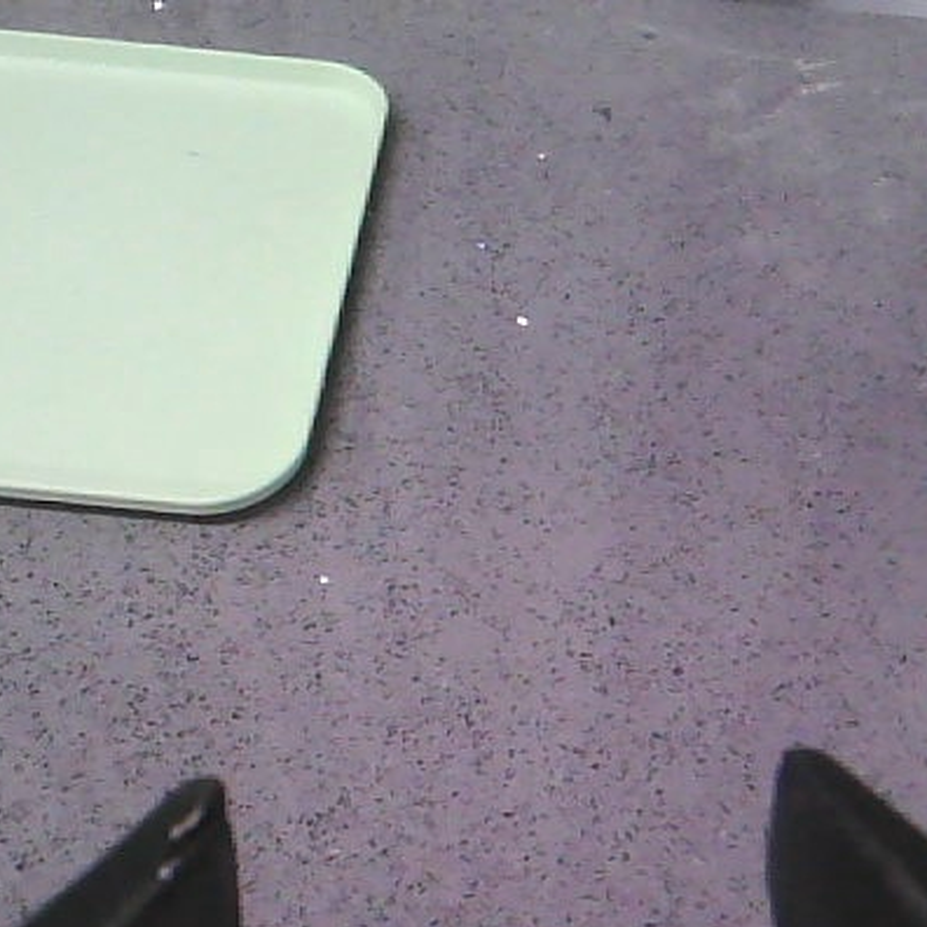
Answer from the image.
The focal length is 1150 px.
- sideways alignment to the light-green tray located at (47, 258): 18.2 cm to the left
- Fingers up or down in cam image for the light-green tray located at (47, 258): up
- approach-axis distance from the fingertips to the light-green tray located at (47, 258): 37.2 cm
